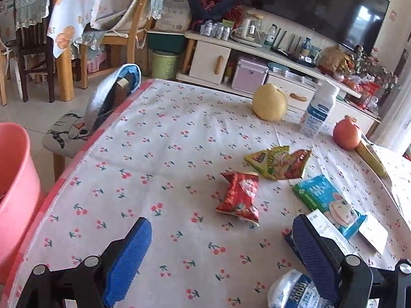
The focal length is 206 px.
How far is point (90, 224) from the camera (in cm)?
17.7
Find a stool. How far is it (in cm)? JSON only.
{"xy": [67, 135], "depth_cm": 50.9}
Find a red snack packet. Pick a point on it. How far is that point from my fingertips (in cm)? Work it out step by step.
Where the fingertips would meet: at (220, 217), depth ≈ 13.1 cm
Red snack packet: at (238, 196), depth ≈ 23.4 cm
Forward = object depth − fingertip depth = 23.4 − 13.1 = 10.3 cm
Right of the fingertips ≈ 2.0 cm
Down from the fingertips ≈ 0.2 cm
Total distance = √(forward² + right² + down²) = √(10.3² + 2.0² + 0.2²) = 10.5 cm
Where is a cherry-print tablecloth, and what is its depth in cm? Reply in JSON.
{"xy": [170, 179], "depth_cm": 25.2}
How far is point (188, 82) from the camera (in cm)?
145.3
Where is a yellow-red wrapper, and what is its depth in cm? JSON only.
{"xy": [278, 160], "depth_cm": 29.0}
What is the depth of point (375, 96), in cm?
138.0
